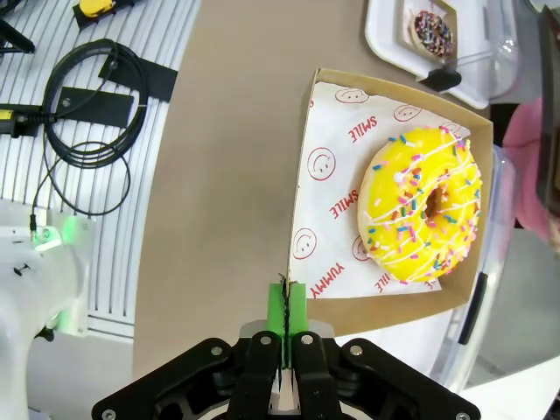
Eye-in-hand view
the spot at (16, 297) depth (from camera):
11.6 in
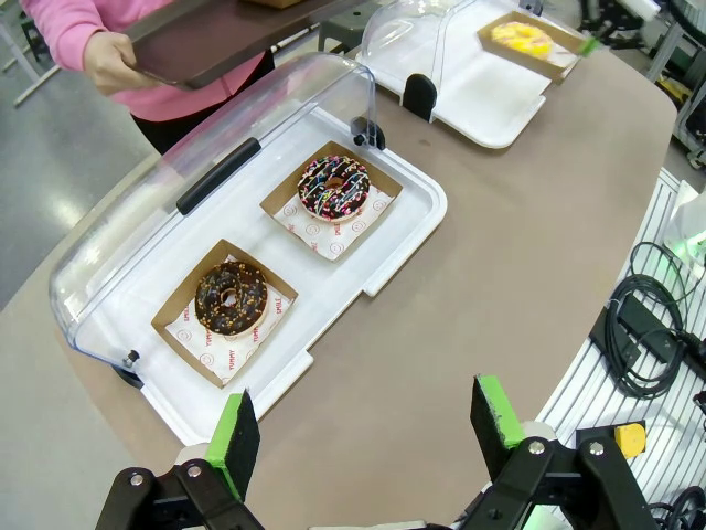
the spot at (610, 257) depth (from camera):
20.0 in
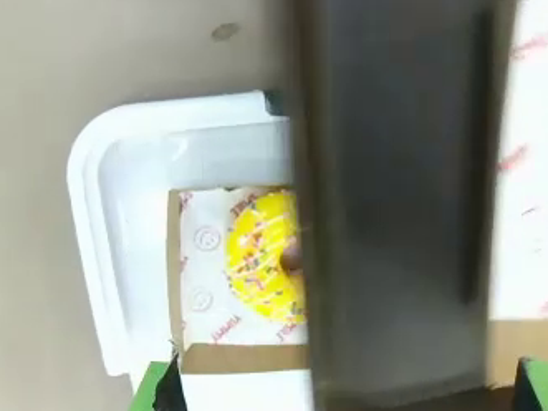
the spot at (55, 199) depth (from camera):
15.3 in
